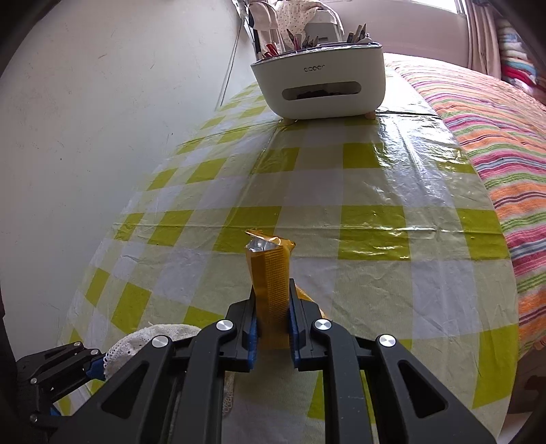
Of the spot at pixel column 188, row 77 and the spot at pixel column 269, row 78, the one in front from the camera's view is the spot at pixel column 269, row 78.
For the spot at pixel column 176, row 240 versus the spot at pixel column 406, row 220, closer to the camera is the spot at pixel column 406, row 220.
Seen from the camera, the spot at pixel column 176, row 112 lies at a depth of 25.2 inches.
Measured from the camera, the spot at pixel column 420, row 200 is 6.1 inches away.
The spot at pixel column 351, row 226 sits 6.4 inches from the camera.
